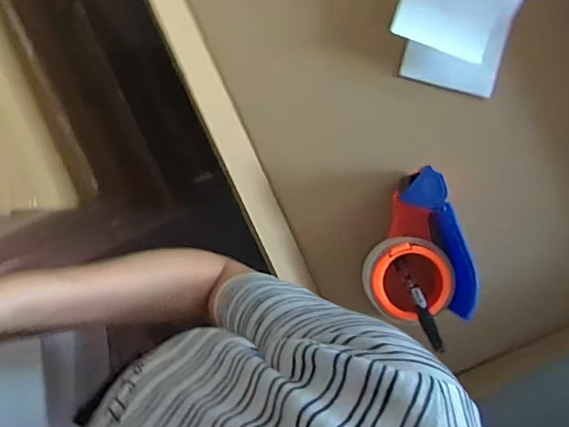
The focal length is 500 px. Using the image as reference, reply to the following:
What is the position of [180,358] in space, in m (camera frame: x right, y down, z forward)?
(-0.076, 0.105, 0.360)

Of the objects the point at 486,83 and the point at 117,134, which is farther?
the point at 117,134

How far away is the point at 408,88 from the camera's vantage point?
21.72 inches

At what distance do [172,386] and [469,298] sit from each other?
0.29 m

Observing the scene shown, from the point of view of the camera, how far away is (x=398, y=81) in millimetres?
561

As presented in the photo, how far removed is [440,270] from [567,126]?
311 mm

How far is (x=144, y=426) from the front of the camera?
12.62 inches

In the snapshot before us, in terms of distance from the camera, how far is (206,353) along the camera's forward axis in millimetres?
349

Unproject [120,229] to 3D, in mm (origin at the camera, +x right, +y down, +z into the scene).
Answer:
(-302, 30, 915)

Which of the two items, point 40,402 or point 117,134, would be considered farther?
point 117,134

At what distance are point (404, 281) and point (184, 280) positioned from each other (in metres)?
0.22

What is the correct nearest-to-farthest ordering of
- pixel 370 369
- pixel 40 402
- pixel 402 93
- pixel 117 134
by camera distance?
pixel 370 369
pixel 40 402
pixel 402 93
pixel 117 134

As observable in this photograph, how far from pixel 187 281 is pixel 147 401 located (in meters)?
0.14

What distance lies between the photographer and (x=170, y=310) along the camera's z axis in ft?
1.50

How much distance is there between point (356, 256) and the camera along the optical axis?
54.1cm

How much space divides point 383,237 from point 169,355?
0.27 meters

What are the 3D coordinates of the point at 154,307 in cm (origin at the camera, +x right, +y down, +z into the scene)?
(-11.8, 8.5, 45.1)

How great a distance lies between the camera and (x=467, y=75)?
1.719ft

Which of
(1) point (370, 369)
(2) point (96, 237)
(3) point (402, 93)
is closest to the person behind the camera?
(1) point (370, 369)

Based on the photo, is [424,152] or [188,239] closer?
[424,152]

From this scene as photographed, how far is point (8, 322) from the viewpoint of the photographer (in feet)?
1.19

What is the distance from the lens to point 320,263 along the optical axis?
0.55 meters

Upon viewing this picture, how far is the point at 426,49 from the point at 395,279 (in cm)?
24.5
